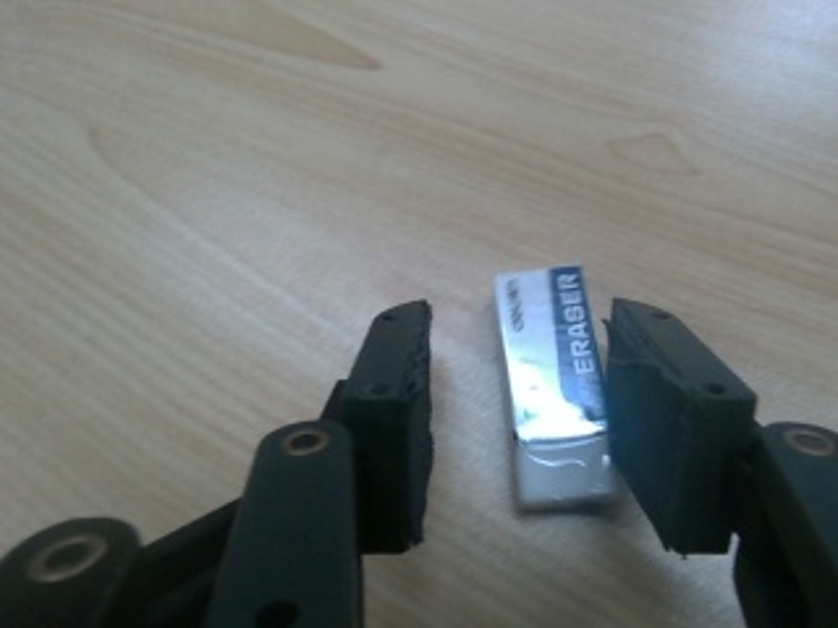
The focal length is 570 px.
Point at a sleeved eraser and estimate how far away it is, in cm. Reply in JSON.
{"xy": [551, 380], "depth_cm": 9.2}
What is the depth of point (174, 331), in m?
0.12
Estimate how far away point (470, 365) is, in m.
0.12
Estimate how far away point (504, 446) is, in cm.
10.8
